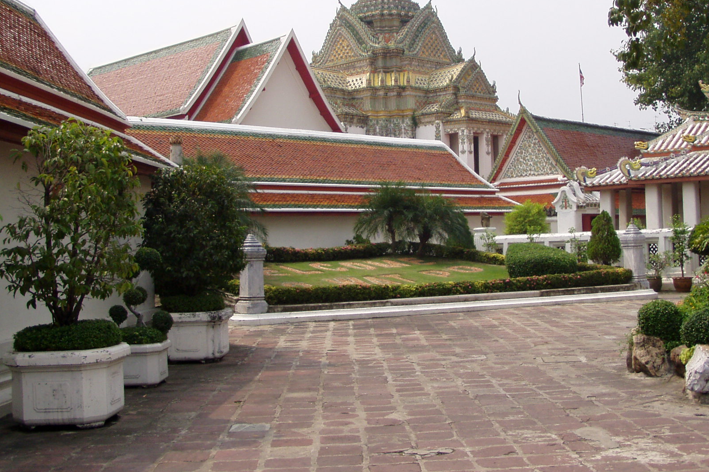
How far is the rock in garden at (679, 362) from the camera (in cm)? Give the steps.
Opposite edges: (684, 344), (680, 376)
Actual span ≈ 28.3 cm
Span in pixels = sqrt((684 - 680)^2 + (376 - 344)^2) = 32 px
Focal length ≈ 770 px
Depth = focal length * actual span / span in pixels = 770 * 28.3 / 32 = 681.0 cm
